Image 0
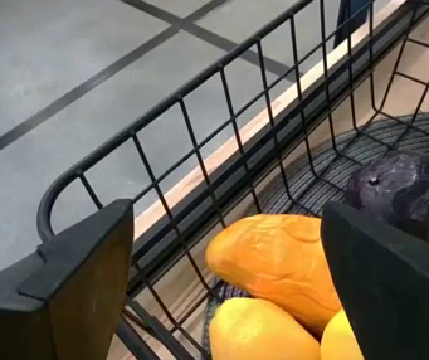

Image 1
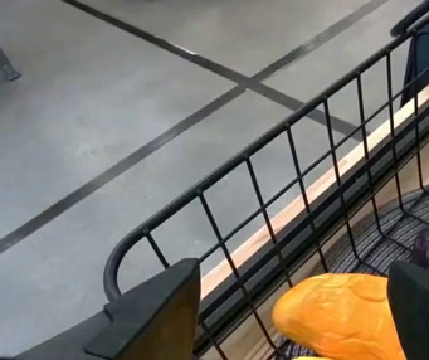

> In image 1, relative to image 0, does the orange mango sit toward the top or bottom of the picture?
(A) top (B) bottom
B
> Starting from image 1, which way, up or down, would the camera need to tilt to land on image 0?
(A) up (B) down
B
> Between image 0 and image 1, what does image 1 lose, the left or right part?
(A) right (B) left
A
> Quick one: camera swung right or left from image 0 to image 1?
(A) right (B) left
B
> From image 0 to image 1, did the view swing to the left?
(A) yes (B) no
A
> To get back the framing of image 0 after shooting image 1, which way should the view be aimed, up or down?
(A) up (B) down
B
